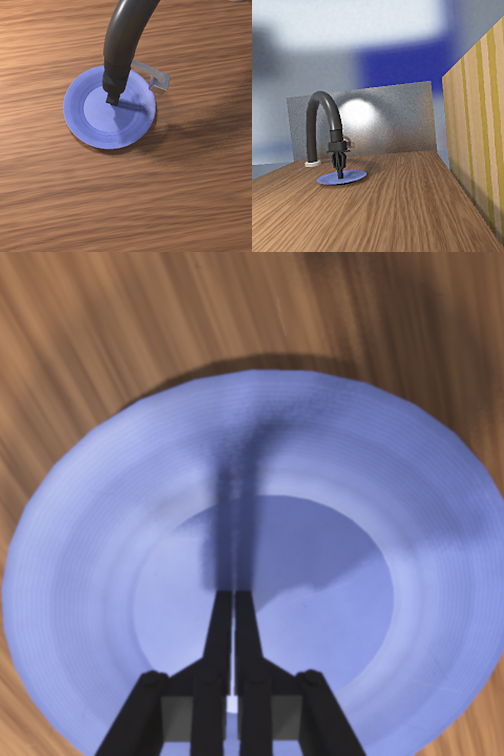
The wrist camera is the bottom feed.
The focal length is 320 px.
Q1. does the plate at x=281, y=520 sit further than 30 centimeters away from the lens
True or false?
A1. false

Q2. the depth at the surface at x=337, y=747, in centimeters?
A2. That's 6.9 centimeters.

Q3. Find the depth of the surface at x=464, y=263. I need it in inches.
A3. It's 4.1 inches away.

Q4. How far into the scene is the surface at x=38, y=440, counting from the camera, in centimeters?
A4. 11.2 centimeters.

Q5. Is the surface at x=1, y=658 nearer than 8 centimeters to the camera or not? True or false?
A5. false

